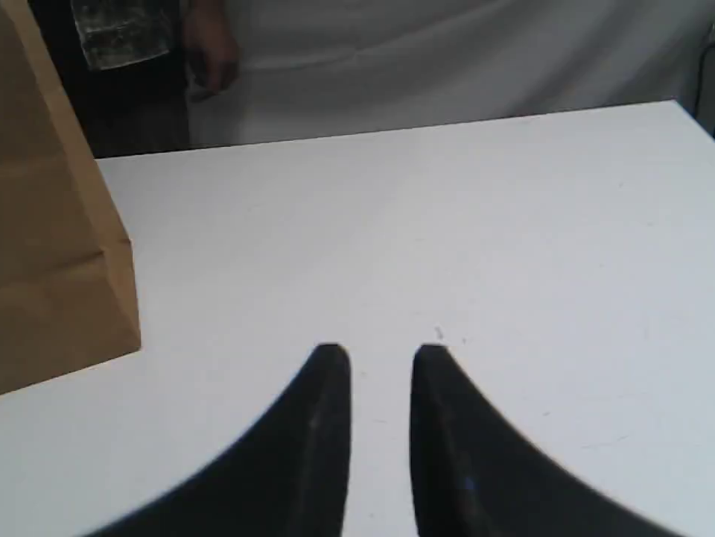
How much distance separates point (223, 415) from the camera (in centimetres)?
37.8

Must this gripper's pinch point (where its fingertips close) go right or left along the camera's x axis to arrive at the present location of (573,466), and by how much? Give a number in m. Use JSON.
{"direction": "right", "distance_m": 0.097}

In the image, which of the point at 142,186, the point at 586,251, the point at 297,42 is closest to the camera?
the point at 586,251

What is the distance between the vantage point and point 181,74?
0.917 meters

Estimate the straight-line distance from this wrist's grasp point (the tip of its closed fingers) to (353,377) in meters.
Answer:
0.269

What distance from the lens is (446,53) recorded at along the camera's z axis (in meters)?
1.182

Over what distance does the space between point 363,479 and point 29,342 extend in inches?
8.39

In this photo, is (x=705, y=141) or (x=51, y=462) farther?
(x=705, y=141)

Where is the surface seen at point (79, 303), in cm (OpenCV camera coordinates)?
(-16.1, 2.0, 40.3)

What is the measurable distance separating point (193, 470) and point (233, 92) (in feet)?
3.063

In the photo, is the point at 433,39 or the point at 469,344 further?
the point at 433,39

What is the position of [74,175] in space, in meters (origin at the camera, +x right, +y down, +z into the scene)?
(-0.153, -0.051, 0.372)

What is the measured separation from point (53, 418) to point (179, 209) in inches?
9.15

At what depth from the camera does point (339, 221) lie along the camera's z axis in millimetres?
533

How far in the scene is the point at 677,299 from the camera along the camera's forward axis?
40.6cm

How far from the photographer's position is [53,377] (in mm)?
422

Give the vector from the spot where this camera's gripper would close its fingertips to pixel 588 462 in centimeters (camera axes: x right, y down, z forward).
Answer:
(10.4, 6.8, 19.9)

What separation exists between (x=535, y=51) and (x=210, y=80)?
2.052ft

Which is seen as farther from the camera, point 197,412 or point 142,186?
point 142,186

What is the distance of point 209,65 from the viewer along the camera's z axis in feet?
2.894

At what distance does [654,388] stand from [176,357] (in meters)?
0.274

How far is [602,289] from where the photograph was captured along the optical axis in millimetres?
424

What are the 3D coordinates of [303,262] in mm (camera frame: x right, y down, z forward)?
(-39, -4, 492)

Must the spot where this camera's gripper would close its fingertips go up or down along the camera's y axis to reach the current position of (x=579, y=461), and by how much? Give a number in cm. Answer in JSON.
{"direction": "down", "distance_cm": 6.8}

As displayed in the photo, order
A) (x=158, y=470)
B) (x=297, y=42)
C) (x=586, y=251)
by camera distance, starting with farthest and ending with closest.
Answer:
(x=297, y=42), (x=586, y=251), (x=158, y=470)

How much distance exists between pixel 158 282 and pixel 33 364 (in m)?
0.105

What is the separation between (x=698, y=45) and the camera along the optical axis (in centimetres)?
122.5
